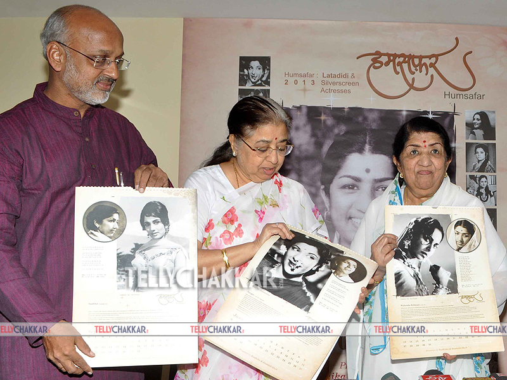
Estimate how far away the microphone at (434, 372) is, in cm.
217.8
